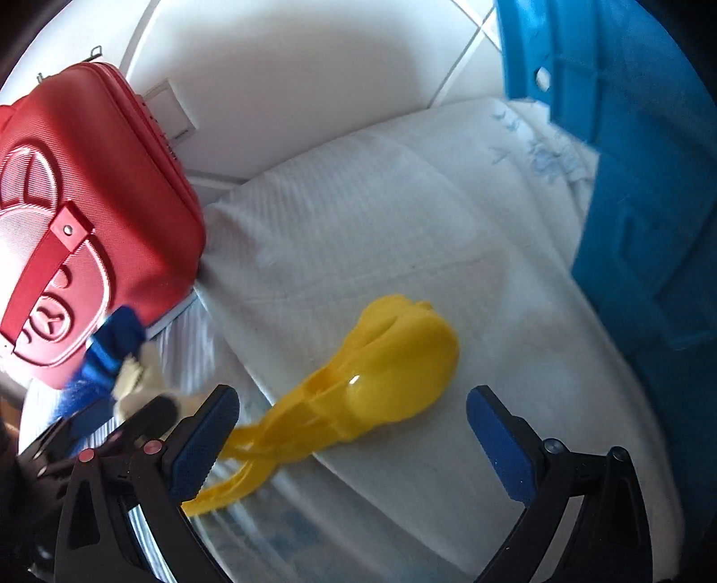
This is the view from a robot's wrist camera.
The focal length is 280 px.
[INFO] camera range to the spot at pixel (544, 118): 0.245 m
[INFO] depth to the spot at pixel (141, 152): 0.122 m
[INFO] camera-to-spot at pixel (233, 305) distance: 0.181 m
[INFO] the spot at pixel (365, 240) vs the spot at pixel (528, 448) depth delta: 0.122 m
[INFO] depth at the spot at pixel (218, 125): 0.264 m
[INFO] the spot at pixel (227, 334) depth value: 0.169 m
